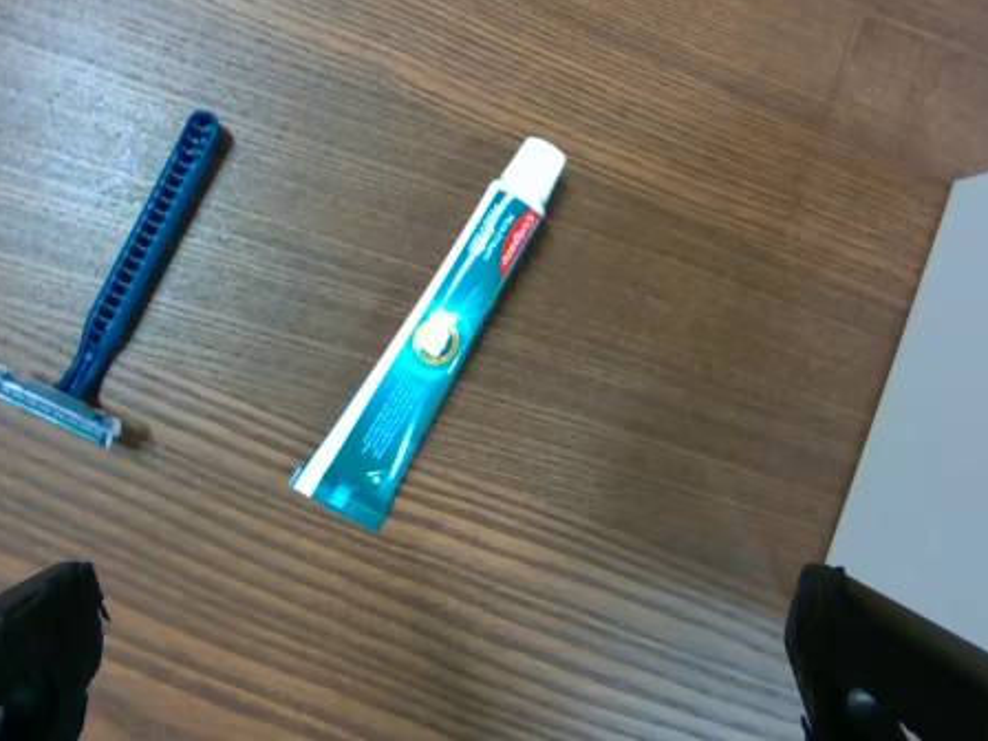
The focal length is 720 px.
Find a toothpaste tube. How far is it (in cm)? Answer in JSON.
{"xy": [347, 477], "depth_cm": 24.4}
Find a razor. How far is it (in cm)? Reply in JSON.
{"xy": [62, 402], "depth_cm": 22.3}
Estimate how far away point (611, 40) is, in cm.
26.3
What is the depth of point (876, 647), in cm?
7.6
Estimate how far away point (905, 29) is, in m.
0.278
